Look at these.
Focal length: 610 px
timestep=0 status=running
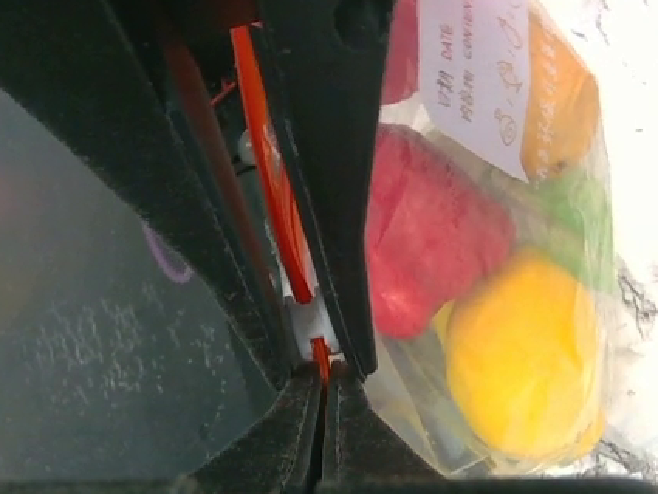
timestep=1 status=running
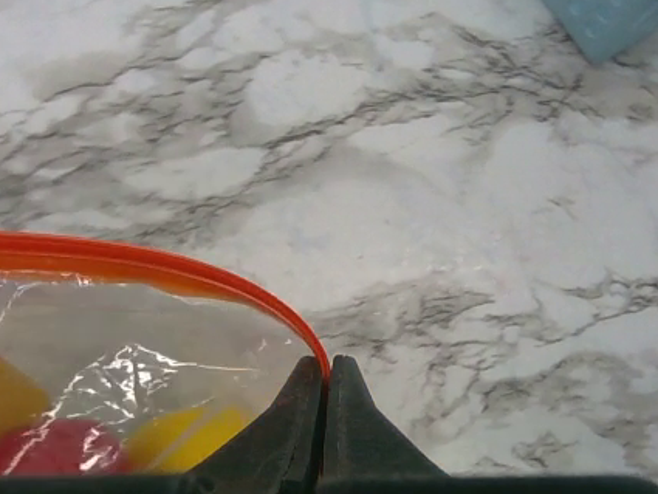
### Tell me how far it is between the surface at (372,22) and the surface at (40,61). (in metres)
0.183 m.

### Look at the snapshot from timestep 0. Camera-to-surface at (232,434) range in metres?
0.447 m.

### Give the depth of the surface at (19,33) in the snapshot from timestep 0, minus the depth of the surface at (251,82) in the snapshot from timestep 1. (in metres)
-0.275 m.

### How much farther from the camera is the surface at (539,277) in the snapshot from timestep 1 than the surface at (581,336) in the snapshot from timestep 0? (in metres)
0.082 m.

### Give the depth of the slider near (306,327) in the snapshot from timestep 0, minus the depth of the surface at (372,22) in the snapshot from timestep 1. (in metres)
-0.216 m.

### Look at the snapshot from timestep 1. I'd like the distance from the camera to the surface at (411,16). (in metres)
0.351 m.

